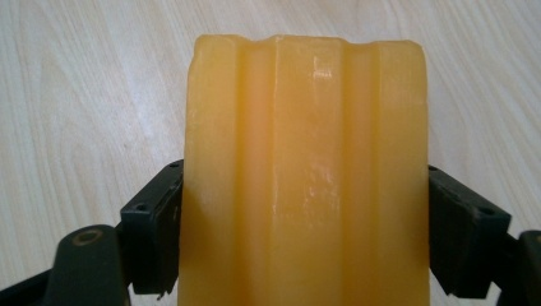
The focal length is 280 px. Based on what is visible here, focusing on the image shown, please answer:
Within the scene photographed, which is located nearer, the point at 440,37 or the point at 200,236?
the point at 200,236

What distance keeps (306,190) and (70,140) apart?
0.139 metres

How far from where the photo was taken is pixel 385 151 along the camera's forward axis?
7.2 cm

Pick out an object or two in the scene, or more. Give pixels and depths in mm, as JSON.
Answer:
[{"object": "orange ribbed block", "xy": [300, 172], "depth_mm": 71}]

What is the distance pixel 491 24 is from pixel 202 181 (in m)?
0.183

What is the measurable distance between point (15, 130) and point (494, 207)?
0.207 m

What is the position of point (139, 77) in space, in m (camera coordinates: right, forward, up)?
(-0.072, 0.152, 0.042)

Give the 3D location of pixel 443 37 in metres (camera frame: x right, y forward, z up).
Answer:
(0.097, 0.154, 0.065)

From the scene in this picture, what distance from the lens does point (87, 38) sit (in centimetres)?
15.5

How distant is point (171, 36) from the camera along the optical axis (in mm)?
155

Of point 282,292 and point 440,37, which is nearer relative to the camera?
point 282,292

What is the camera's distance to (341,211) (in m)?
0.071

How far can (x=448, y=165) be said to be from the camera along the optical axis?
144 mm

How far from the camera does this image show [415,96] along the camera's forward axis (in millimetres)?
74

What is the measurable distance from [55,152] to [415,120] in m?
0.169

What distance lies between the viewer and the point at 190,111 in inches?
3.04

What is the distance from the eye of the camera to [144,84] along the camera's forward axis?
15.1 centimetres
